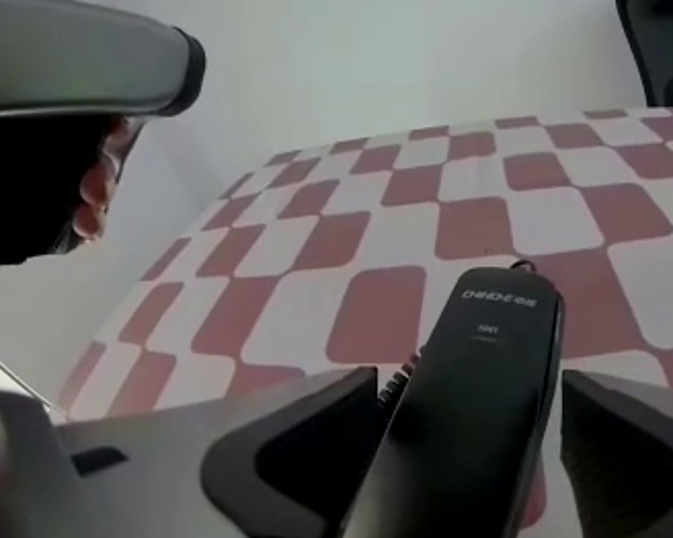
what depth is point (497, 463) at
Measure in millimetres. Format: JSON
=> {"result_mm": 94}
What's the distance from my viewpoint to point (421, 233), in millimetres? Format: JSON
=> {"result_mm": 266}
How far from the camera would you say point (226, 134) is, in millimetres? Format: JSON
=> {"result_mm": 1233}
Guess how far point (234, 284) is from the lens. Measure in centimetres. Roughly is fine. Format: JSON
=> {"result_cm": 32}
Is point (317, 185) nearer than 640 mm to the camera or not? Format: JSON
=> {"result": true}
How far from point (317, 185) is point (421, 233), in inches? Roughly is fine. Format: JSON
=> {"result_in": 8}
